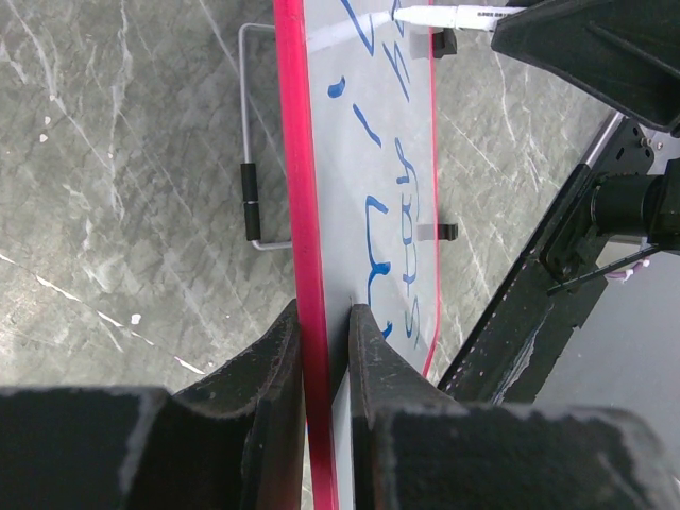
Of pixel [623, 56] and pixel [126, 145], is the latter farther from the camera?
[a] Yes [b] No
a
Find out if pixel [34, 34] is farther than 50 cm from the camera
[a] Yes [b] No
b
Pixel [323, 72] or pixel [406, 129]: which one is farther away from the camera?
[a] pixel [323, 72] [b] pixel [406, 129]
b
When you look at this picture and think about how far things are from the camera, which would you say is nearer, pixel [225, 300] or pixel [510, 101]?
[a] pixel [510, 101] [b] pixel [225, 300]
b
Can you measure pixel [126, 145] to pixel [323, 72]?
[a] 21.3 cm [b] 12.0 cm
a
